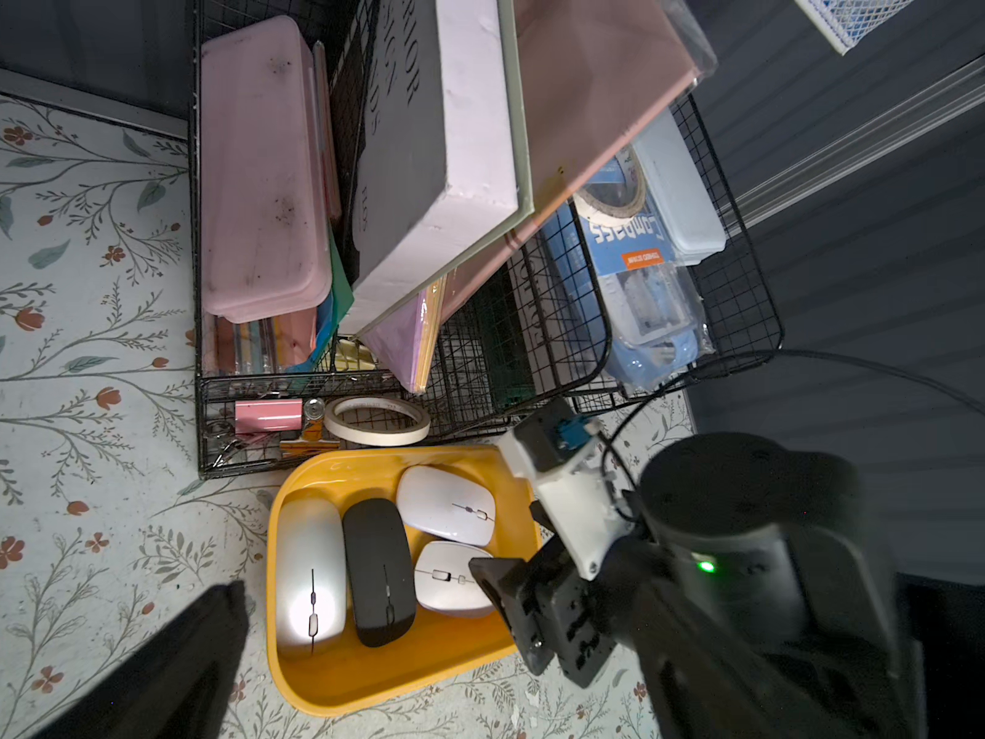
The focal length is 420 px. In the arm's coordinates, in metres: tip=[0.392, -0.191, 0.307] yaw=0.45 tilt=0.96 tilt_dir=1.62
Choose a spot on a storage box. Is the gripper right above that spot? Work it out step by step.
Storage box: at (338, 681)
Spot straight below the gripper: (272, 567)
Offset right in the image: about 0.060 m
Offset up in the image: about -0.074 m
Image right, in the arm's axes = (cos(yaw), sin(yaw)) = (cos(0.45), sin(0.45)) = (0.900, 0.435)
Image up, in the arm's axes = (-sin(yaw), cos(yaw)) = (-0.435, 0.900)
Move = offset right * image right + offset up * image up = 0.060 * (0.900, 0.435) + (-0.074) * (-0.435, 0.900) = (0.086, -0.040) m
Goal = tip + move = (0.392, -0.191) + (0.086, -0.040) = (0.478, -0.231) m
Length of the move = sqrt(0.086^2 + (-0.040)^2) = 0.095 m
Lined up (within 0.02 m)? 0.095 >= 0.02, so no
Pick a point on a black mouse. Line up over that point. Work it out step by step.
Black mouse: at (375, 542)
Spot straight below the gripper: (272, 567)
Offset right in the image: about 0.087 m
Offset up in the image: about 0.015 m
Image right, in the arm's axes = (cos(yaw), sin(yaw)) = (cos(0.45), sin(0.45)) = (0.900, 0.435)
Image up, in the arm's axes = (-sin(yaw), cos(yaw)) = (-0.435, 0.900)
Move = offset right * image right + offset up * image up = 0.087 * (0.900, 0.435) + 0.015 * (-0.435, 0.900) = (0.072, 0.051) m
Goal = tip + move = (0.392, -0.191) + (0.072, 0.051) = (0.464, -0.140) m
Length of the move = sqrt(0.072^2 + 0.051^2) = 0.088 m
Lined up before moving (within 0.02 m)? 0.088 >= 0.02, so no
